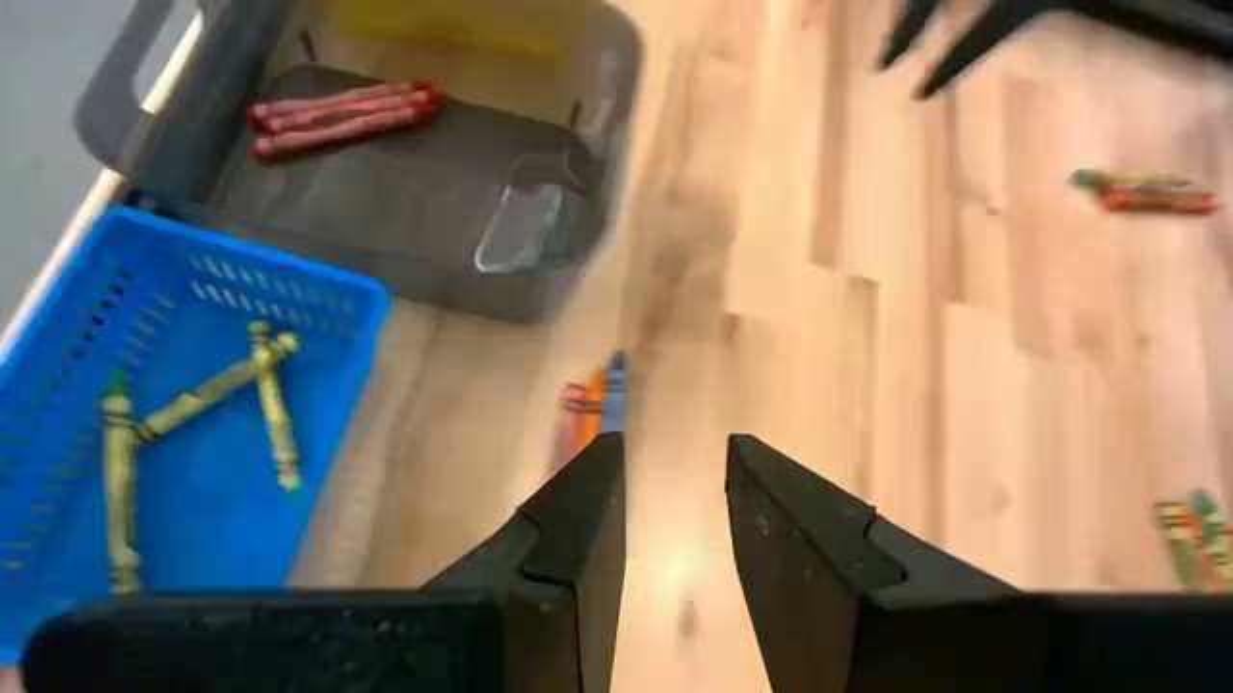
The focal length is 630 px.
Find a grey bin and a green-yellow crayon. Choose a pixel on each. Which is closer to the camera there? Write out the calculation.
Grey bin: at (455, 208), depth ≈ 32.4 cm
Green-yellow crayon: at (259, 330), depth ≈ 27.5 cm
Depths: 27.5 < 32.4
Answer: green-yellow crayon
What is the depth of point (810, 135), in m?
0.39
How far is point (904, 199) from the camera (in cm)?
38.3
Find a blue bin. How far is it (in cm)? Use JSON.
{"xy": [164, 287], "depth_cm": 26.3}
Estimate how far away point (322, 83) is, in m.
0.33
